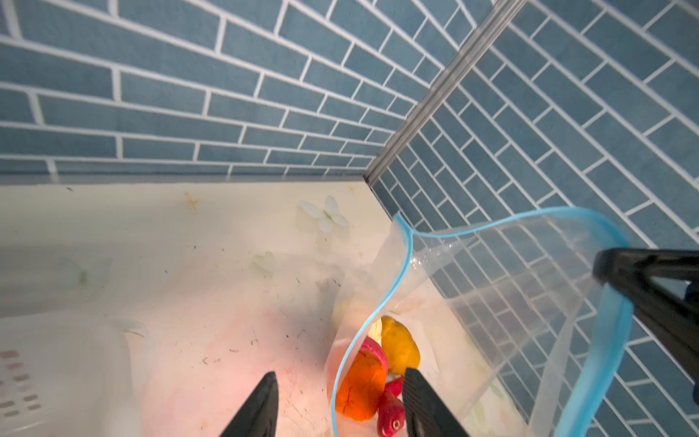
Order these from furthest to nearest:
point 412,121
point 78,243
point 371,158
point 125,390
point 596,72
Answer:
point 371,158, point 412,121, point 596,72, point 78,243, point 125,390

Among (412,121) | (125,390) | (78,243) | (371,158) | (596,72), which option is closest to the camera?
(125,390)

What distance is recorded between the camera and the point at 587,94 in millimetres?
437

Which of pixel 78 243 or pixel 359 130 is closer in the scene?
pixel 78 243

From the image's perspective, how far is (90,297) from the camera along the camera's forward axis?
0.797 ft

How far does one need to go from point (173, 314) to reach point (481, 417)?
1.769 feet

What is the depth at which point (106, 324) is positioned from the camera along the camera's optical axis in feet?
0.783

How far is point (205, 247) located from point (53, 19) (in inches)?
9.09

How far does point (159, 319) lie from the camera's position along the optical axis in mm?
265

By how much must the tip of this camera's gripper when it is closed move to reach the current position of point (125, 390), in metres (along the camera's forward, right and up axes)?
(0.128, -0.195, -0.078)

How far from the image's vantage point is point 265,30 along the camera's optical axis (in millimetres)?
295

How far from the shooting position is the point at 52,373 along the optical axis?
0.203 m

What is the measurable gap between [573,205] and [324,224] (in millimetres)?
486

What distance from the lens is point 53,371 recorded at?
204mm

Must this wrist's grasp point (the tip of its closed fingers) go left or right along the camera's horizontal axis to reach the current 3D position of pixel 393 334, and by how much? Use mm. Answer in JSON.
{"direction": "right", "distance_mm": 76}

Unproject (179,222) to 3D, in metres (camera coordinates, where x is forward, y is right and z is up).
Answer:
(0.335, -0.220, 0.021)

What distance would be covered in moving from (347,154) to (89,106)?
0.457 metres

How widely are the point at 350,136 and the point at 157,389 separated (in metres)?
0.521

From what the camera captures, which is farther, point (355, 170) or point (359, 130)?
point (355, 170)

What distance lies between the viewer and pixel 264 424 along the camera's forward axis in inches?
2.91

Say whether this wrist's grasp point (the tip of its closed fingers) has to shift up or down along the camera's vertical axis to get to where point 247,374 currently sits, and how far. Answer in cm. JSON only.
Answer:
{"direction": "down", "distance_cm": 9.6}

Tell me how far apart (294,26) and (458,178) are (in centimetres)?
47.0

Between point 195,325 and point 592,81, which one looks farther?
point 592,81

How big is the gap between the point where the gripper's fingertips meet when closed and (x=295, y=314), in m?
0.276

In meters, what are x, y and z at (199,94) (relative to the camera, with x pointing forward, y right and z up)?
(0.309, -0.178, 0.170)

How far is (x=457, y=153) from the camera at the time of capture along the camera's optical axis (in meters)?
0.596

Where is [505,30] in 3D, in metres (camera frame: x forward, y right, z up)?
(0.498, 0.337, 0.395)
